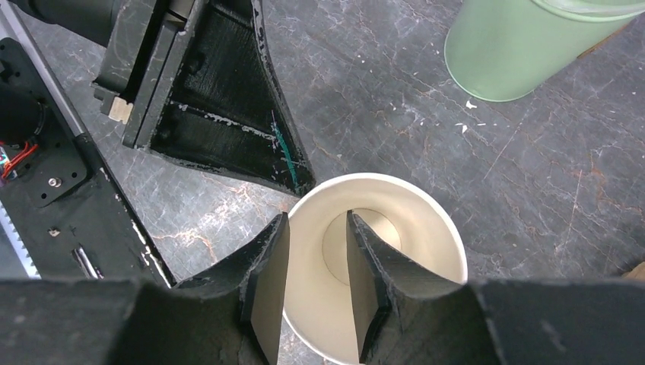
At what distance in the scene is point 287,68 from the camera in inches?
13.90

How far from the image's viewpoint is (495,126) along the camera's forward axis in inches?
12.89

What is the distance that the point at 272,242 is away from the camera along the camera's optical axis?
0.350 ft

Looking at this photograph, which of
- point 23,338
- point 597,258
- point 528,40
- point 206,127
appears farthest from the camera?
point 597,258

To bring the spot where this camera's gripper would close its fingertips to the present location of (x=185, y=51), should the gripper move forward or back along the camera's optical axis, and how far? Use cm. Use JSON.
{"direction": "back", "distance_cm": 3.3}

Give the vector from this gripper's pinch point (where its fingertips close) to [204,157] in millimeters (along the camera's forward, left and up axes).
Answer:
(-2, 51, 28)

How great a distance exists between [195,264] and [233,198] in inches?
3.06

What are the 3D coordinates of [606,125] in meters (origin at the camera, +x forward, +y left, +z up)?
(0.318, -0.279, 0.057)

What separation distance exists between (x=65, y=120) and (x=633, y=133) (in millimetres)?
592

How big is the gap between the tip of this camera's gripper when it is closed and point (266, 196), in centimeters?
19.8

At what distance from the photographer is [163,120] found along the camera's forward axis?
13.1cm

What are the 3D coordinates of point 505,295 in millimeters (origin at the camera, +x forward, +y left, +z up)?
(33, -19, -11)

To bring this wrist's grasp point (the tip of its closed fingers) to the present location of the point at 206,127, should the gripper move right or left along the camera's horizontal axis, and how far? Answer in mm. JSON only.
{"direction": "left", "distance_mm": 48}

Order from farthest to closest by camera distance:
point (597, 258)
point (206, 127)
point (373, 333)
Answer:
1. point (597, 258)
2. point (206, 127)
3. point (373, 333)

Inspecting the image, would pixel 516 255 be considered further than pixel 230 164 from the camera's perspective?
Yes

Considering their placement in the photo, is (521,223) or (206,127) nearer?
(206,127)

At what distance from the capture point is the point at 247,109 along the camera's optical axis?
0.471 ft

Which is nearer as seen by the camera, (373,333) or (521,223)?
(373,333)

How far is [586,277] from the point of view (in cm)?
30.5

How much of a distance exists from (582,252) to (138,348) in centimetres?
38.5

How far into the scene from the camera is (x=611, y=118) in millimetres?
319

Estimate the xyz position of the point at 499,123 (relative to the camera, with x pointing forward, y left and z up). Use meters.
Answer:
(0.327, -0.179, 0.060)

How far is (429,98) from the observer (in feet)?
1.103

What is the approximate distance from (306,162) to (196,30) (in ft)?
0.243

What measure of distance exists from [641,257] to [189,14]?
0.413 m

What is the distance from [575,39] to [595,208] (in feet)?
0.589

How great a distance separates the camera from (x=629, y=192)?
1.017 feet
